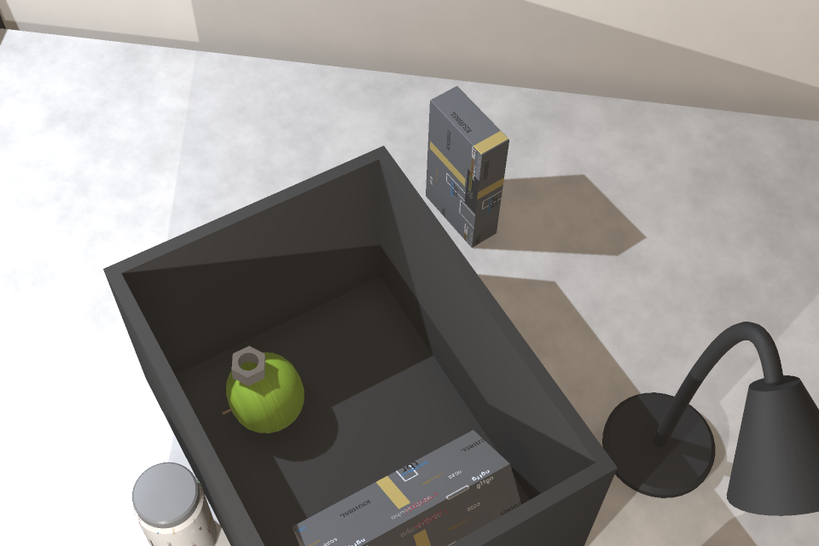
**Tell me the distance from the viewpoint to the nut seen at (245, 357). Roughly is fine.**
1.1 m

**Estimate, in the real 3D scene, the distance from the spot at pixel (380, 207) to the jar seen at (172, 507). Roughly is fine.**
0.4 m

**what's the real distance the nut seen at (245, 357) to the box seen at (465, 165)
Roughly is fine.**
0.3 m

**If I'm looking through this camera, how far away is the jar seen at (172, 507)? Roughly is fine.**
1.0 m

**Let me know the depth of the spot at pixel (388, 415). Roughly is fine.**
1.2 m

